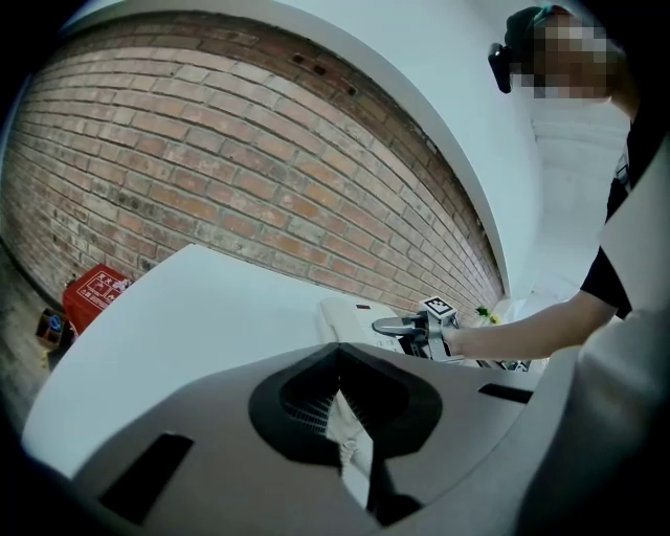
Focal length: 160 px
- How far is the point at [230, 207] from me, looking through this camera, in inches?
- Close to 14.3 inches.
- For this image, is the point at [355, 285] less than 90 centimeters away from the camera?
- Yes.
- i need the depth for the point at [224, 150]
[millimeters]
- Roughly 298 millimeters from the viewpoint.
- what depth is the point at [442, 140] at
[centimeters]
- It's 39.3 centimeters away.
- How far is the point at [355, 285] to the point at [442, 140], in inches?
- About 24.4 inches apart.
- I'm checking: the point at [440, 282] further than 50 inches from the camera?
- No.
